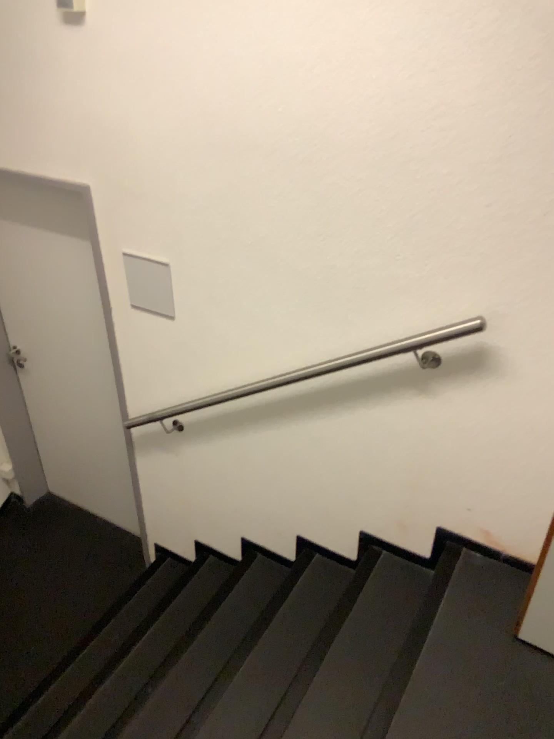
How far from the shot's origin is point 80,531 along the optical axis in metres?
3.43

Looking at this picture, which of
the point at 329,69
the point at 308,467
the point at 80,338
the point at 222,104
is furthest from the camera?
the point at 80,338

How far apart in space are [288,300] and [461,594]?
3.50 ft

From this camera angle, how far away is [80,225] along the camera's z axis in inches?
97.2

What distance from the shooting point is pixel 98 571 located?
3189 millimetres

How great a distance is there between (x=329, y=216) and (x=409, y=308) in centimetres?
35

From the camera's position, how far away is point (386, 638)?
1.93m

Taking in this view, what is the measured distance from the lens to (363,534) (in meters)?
2.27

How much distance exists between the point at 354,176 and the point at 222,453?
4.20 feet

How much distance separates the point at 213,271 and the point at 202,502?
1.14 metres

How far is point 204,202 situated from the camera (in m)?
1.94

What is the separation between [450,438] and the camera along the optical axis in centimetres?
188

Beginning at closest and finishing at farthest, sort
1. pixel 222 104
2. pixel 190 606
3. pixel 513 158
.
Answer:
pixel 513 158 < pixel 222 104 < pixel 190 606

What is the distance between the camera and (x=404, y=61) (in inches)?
57.1

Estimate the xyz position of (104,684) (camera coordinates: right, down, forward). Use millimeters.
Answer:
(-668, 1253, 2375)

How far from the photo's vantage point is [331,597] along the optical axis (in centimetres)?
224

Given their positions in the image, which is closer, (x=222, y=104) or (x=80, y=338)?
(x=222, y=104)

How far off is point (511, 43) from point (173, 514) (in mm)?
2316

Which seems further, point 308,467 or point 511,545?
point 308,467

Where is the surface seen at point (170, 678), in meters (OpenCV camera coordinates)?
(-0.38, 1.15, 2.22)

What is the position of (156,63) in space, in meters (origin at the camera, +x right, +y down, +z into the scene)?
(-0.35, -0.88, 1.80)

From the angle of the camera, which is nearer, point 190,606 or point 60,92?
point 60,92

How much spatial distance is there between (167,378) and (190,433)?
0.26 metres
